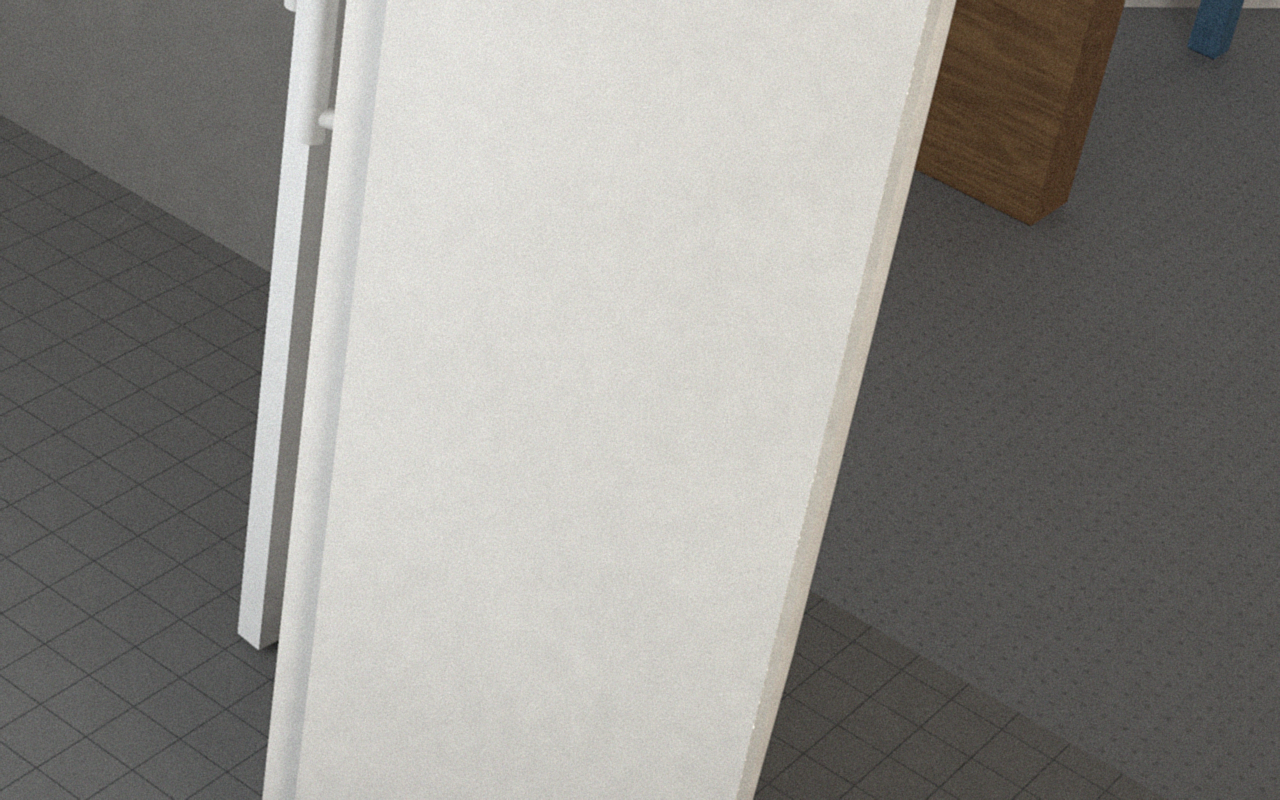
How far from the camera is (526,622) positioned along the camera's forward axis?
0.932m

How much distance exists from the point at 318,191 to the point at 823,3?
0.990 feet

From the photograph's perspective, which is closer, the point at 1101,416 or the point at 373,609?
the point at 373,609

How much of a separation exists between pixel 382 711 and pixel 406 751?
0.75 inches

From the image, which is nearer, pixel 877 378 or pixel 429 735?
pixel 429 735

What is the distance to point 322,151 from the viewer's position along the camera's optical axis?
1014 mm

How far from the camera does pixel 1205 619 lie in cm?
265.8

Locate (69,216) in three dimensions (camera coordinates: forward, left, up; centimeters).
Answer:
(140.9, 30.0, 9.7)

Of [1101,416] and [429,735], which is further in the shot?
[1101,416]

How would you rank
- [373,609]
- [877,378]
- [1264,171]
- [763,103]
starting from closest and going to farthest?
[763,103] < [373,609] < [877,378] < [1264,171]

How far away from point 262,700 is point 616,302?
350mm

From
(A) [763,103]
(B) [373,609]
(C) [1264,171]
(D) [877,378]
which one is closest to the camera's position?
(A) [763,103]

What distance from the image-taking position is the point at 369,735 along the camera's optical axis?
97.6 cm

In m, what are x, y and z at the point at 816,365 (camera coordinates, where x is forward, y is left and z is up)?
(0.849, -0.056, 0.011)

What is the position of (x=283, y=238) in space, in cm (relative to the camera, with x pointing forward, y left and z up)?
(103.7, 13.8, 6.3)

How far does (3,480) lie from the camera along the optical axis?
1.220m

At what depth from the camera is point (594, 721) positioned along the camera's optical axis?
3.113ft

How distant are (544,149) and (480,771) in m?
0.259

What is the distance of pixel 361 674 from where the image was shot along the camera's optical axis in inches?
37.84

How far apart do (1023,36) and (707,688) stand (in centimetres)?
232.0

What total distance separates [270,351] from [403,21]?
0.921 ft

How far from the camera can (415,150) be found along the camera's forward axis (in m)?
0.839

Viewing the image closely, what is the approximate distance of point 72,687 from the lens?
1.115m
